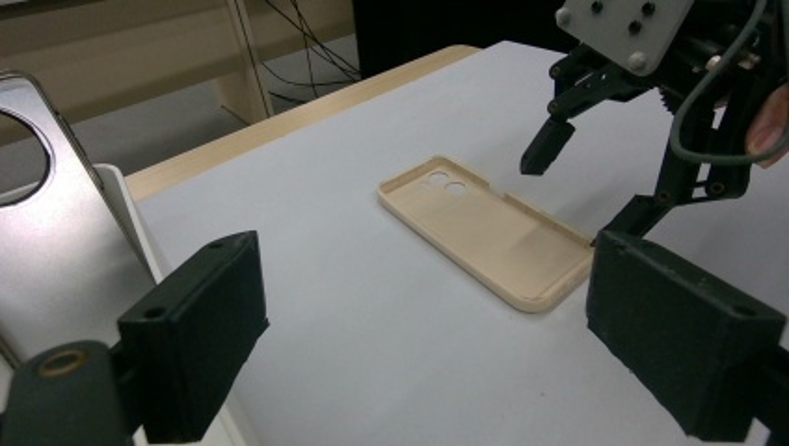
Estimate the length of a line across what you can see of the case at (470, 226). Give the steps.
True size: about 17.5 cm
Opposite edges: (389, 180), (576, 287)
Apparent size = sqrt((576 - 389)^2 + (287 - 180)^2) = 215 px
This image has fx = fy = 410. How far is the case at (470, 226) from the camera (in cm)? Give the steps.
Distance = focal length * true size / apparent size = 410 * 17.5 / 215 = 33.4 cm
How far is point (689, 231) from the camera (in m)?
0.297
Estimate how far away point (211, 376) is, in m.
0.074
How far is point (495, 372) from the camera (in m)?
0.223
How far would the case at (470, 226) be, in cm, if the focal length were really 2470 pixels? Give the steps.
Distance = focal length * true size / apparent size = 2470 * 17.5 / 215 = 201.0 cm
